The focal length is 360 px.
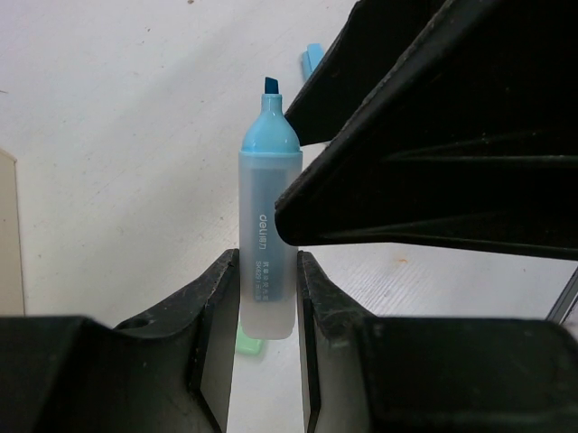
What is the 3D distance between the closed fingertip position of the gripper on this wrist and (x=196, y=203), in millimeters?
193

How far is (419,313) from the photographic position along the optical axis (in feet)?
1.06

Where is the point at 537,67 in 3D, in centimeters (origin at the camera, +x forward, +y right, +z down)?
(6.3, 4.6, -2.7)

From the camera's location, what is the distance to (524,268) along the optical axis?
34.5cm

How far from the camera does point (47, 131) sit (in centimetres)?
32.6

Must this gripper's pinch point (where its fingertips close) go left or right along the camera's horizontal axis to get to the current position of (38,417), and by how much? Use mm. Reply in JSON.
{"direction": "left", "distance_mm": 17}

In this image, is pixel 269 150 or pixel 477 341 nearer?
pixel 477 341

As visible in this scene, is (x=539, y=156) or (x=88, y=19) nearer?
(x=539, y=156)

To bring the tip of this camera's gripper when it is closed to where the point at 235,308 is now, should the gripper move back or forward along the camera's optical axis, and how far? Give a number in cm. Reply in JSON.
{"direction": "back", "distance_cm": 2.4}

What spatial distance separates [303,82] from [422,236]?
12.23 inches

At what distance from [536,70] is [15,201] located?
14.47 inches

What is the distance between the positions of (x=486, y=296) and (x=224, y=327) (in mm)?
316

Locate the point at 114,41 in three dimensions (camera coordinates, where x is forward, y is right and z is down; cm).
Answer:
(35.3, -16.9, -18.0)

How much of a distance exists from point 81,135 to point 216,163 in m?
0.13

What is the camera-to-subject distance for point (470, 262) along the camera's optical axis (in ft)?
1.12

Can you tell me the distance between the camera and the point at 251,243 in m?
0.14

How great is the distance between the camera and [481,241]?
86mm

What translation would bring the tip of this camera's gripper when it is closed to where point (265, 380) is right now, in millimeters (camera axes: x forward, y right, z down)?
(149, -8, 119)

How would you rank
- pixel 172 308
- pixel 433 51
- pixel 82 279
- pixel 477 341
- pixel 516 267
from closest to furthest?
1. pixel 477 341
2. pixel 433 51
3. pixel 172 308
4. pixel 82 279
5. pixel 516 267

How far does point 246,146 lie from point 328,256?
21.6 centimetres

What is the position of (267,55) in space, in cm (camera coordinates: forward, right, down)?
(36.7, -1.5, -17.1)

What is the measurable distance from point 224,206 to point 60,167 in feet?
0.50

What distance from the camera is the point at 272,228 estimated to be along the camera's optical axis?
0.13 m

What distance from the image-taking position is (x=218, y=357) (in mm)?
94

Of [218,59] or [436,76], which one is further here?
[218,59]

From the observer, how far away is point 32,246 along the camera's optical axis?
302 mm

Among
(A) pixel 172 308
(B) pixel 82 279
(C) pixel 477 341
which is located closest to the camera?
(C) pixel 477 341
